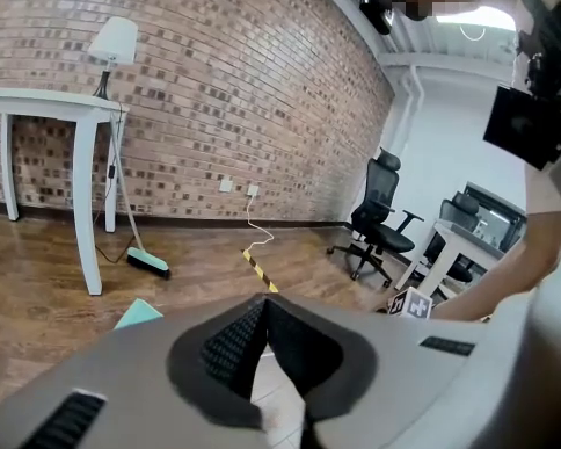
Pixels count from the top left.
Prompt: Distance from camera: which is greater, point column 303, row 156 or point column 138, row 147?
Response: Point column 303, row 156.

Prompt: Looking at this photo, what's the depth of point column 224, row 239? Report lengths in feet.
Response: 4.2 feet.

Prompt: Is point column 330, row 232 less than 5 feet from the camera? Return a boolean.
Response: False

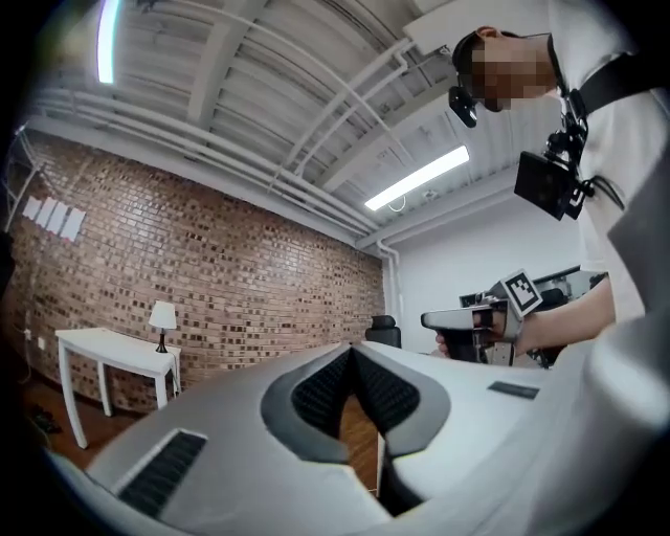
Prompt: Distance from camera: which is greater, point column 309, row 210 or point column 254, row 271?
Response: Point column 309, row 210.

Prompt: Looking at this photo, what's the depth of point column 399, row 225? Report lengths in feet.
Response: 7.4 feet.

Prompt: Is point column 319, row 203 less than 13 feet from the camera? Return a boolean.
Response: True

